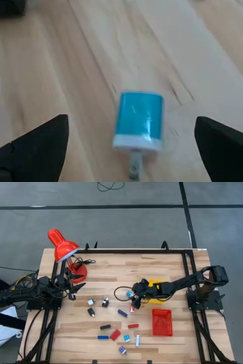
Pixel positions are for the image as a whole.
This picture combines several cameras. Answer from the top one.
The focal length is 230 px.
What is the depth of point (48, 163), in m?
0.081
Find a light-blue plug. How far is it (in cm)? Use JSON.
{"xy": [141, 114], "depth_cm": 13.6}
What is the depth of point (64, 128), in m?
0.098
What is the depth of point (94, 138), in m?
0.161
